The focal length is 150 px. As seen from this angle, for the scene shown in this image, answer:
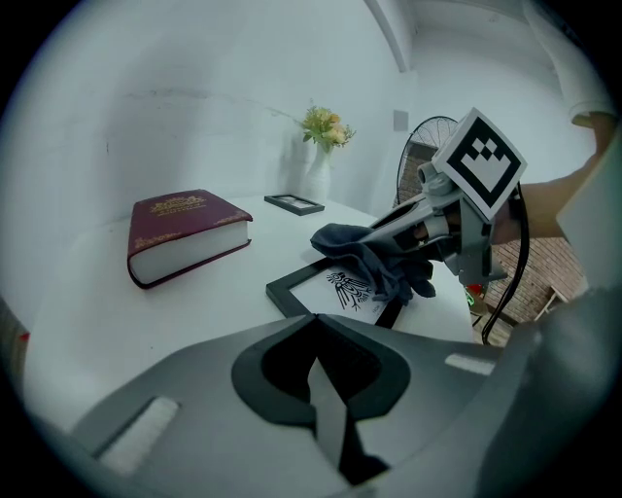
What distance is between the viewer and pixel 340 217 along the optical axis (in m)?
0.414

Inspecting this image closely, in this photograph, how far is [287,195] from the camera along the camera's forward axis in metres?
0.491

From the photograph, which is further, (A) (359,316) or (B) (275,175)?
(B) (275,175)

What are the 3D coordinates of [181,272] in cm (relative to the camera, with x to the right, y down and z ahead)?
(-15.0, 3.0, 13.4)

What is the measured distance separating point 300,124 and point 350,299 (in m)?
0.602

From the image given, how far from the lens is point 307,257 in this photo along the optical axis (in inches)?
8.40

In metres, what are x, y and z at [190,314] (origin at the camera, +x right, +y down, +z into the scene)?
(-0.108, 0.060, 0.101)

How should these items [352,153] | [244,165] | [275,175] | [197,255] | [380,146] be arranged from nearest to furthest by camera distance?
[197,255]
[244,165]
[275,175]
[352,153]
[380,146]

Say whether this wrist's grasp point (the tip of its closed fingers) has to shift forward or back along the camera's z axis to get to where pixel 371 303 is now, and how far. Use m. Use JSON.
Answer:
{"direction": "forward", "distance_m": 0.035}

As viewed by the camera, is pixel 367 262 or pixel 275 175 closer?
pixel 367 262

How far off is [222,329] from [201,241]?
0.333ft

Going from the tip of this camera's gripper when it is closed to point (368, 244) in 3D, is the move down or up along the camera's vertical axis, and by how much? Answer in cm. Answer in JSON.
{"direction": "up", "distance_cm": 5.6}

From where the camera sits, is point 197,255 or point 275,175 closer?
point 197,255

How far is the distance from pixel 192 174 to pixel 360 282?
17.32 inches

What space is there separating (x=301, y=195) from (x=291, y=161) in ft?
0.474

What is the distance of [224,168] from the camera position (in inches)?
13.53

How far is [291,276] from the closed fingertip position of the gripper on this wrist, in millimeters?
58

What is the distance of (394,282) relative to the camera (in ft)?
0.478

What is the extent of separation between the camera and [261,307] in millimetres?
127

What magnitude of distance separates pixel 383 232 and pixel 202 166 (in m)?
0.431

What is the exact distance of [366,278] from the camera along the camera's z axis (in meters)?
0.174

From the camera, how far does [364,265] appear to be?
0.162 m

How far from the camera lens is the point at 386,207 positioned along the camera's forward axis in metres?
1.604

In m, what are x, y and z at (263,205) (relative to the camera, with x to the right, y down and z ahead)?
(-0.133, -0.113, 0.382)

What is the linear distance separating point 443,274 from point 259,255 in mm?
337

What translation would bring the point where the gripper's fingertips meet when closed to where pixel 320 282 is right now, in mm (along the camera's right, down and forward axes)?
(1, -13, 52)

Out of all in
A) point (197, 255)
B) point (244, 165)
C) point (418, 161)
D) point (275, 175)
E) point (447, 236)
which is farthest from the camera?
point (418, 161)
